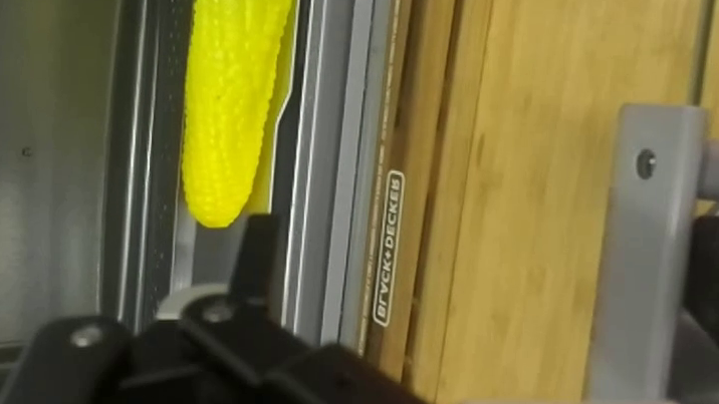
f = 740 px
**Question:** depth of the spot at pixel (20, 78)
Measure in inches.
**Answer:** The depth is 19.0 in.

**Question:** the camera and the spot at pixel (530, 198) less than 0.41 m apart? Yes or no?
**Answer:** yes

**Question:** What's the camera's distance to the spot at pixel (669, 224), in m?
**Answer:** Maybe 0.167 m.

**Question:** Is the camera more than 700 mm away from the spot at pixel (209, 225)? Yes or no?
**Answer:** no

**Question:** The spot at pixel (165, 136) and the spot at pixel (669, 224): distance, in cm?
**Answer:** About 36.5 cm, straight-line.

